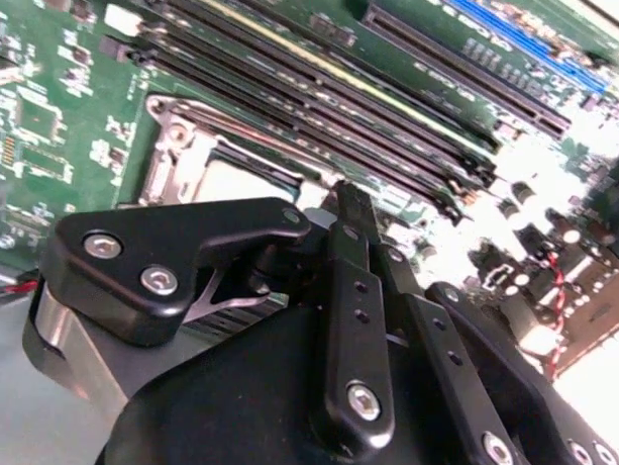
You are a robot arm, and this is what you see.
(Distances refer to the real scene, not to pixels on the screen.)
distance pixel x=12, y=13 to pixel x=319, y=437: 180 millimetres
pixel x=129, y=180 camera range: 180 millimetres
range pixel x=531, y=395 to pixel x=215, y=80: 142 millimetres
pixel x=215, y=80 distance to camera: 151 millimetres
viewer distance to pixel x=531, y=395: 91 millimetres
pixel x=21, y=9 depth (from camera): 146 millimetres
pixel x=12, y=13 camera depth: 147 millimetres
